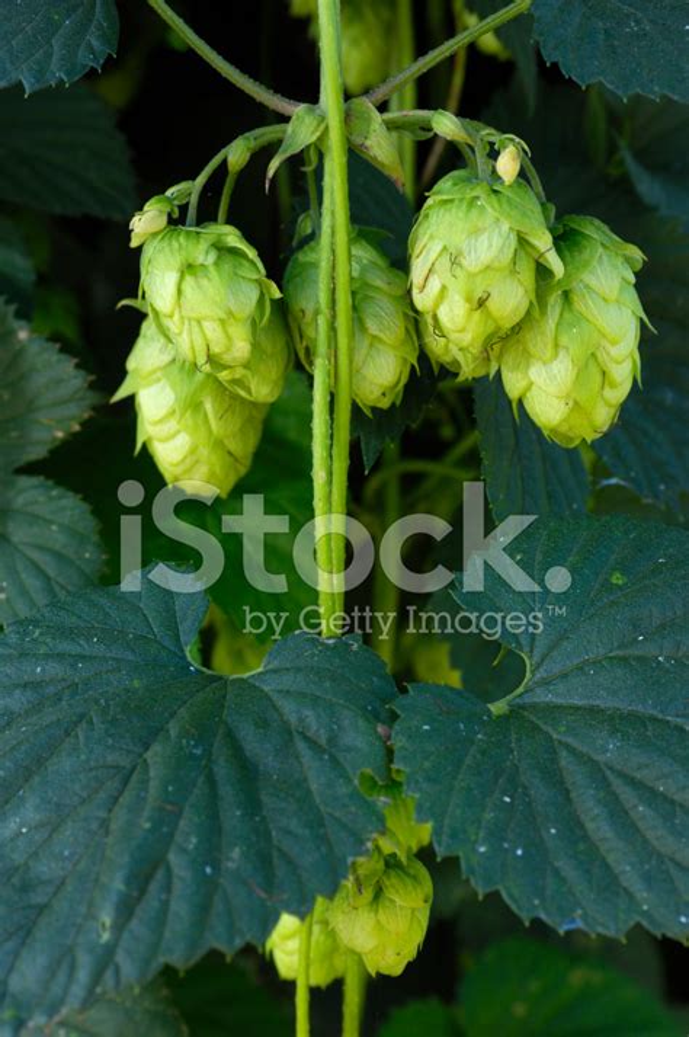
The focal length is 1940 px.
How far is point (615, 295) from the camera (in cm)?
33.3
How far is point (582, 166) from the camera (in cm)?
47.8
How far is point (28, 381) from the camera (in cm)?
41.5
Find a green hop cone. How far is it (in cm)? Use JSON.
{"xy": [579, 336], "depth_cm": 33.1}
